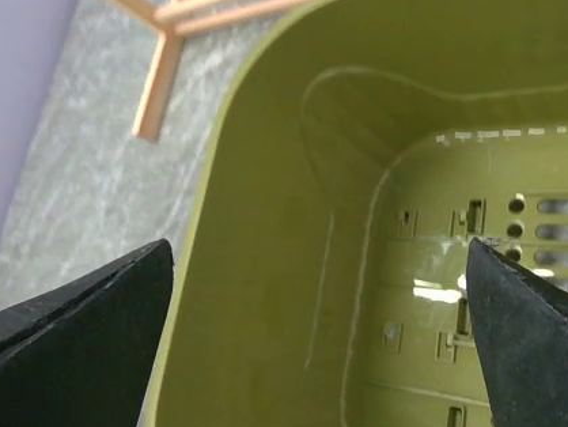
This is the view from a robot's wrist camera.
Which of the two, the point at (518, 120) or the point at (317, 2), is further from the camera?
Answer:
the point at (518, 120)
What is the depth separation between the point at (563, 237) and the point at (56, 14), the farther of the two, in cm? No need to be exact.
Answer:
approx. 58 centimetres
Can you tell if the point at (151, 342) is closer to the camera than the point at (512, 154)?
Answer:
yes
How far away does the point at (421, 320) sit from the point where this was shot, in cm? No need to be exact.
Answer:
approx. 34 centimetres
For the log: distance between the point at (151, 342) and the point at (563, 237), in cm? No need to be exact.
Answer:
approx. 26 centimetres
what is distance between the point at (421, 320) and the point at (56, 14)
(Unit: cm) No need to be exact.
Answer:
approx. 81 centimetres
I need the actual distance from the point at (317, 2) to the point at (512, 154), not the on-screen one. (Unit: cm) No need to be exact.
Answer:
approx. 16 centimetres
